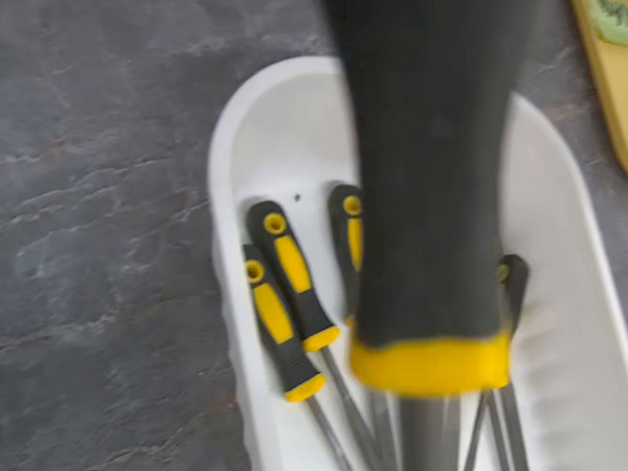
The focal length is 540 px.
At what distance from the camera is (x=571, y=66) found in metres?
0.362

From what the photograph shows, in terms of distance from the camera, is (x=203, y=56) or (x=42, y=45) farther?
(x=203, y=56)

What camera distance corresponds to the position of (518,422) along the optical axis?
24.6cm

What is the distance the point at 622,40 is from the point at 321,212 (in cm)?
29.1

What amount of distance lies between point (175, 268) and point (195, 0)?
0.120m

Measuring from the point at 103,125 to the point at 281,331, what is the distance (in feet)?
0.336

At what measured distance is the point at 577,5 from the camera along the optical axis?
1.230ft

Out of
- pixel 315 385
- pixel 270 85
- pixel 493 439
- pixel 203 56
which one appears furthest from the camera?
pixel 203 56

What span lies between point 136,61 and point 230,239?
0.389ft

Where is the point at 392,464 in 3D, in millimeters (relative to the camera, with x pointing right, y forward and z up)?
(34, 217, -92)

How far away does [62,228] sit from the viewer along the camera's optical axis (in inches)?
8.64

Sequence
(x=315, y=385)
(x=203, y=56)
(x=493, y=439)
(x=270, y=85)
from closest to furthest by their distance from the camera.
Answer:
1. (x=270, y=85)
2. (x=315, y=385)
3. (x=493, y=439)
4. (x=203, y=56)

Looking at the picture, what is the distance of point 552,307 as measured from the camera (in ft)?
0.795

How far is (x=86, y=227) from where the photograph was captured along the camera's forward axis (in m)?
0.222

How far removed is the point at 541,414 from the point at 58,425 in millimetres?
207

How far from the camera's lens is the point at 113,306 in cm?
21.4

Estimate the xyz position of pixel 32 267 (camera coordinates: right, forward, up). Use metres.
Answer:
(-0.095, 0.211, -0.013)

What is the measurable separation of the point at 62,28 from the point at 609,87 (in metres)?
0.310

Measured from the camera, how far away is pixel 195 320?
221mm

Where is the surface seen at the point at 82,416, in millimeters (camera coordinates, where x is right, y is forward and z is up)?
(-78, 197, -60)

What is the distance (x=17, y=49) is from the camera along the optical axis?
0.239m

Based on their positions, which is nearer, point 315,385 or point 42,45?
point 315,385
